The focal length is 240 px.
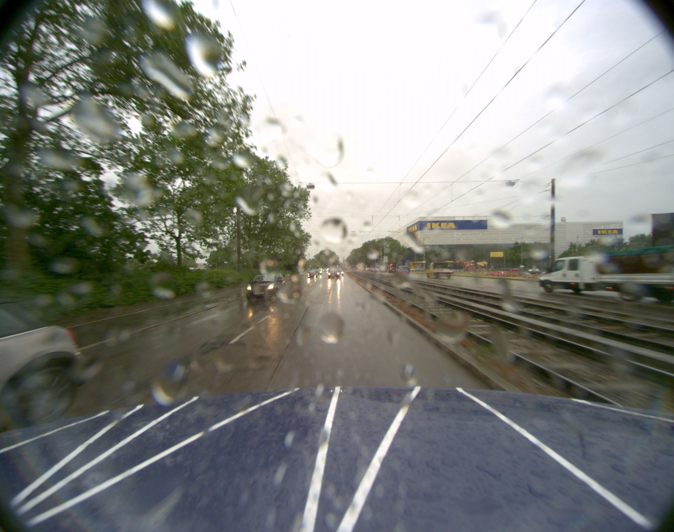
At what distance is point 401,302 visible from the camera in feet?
35.0

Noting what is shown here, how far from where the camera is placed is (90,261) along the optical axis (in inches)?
482

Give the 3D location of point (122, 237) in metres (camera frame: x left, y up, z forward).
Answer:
(10.22, 1.46, 11.22)

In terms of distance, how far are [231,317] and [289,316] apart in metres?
2.23

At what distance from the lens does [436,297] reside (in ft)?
41.1

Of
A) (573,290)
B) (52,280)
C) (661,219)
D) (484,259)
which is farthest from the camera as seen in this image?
(484,259)

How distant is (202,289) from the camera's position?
17.2 m

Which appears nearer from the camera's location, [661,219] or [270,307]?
[270,307]

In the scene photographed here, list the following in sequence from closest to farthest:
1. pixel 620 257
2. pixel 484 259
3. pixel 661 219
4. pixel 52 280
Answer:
pixel 52 280 < pixel 620 257 < pixel 661 219 < pixel 484 259

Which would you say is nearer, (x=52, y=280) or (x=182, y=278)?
(x=52, y=280)

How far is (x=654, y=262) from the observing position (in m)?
9.92

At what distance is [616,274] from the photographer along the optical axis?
36.8 feet

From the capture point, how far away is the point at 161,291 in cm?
1327

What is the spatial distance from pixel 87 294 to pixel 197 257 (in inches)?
324

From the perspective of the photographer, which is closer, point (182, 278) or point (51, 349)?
point (51, 349)

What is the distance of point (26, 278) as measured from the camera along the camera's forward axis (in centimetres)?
799

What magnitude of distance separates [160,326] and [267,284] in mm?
5118

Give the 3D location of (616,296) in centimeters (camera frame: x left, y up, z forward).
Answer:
(-1502, -151, 1276)

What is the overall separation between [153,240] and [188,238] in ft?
6.87

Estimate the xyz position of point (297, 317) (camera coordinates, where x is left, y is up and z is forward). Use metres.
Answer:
(1.41, -1.69, 8.14)

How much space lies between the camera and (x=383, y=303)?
9.93m

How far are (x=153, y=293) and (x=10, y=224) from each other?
547 cm

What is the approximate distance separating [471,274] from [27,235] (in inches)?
1917
